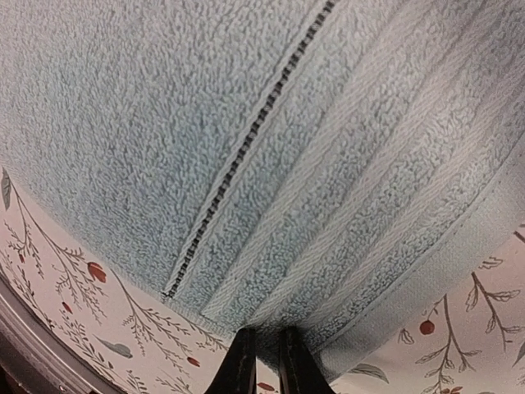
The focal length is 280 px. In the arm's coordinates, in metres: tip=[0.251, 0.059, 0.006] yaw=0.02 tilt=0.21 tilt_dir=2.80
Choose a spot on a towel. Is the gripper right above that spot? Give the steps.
Towel: at (246, 148)
Going straight down, the gripper lands at: (268, 333)
Gap right in the image ≈ -0.005 m
Gap up in the image ≈ 0.068 m
Image right, in the arm's axes = (cos(yaw), sin(yaw)) = (cos(0.02), sin(0.02)) = (1.000, 0.020)
Image up, in the arm's axes = (-sin(yaw), cos(yaw)) = (-0.020, 1.000)
Move = gap right × image right + gap up × image up = -0.005 × (1.000, 0.020) + 0.068 × (-0.020, 1.000) = (-0.006, 0.068) m
New position = tip + move = (0.251, 0.059) + (-0.006, 0.068) = (0.245, 0.127) m
Length of the move = √((-0.006)² + 0.068²) = 0.068 m
Lined up (within 0.02 m)? 0.068 ≥ 0.02, so no
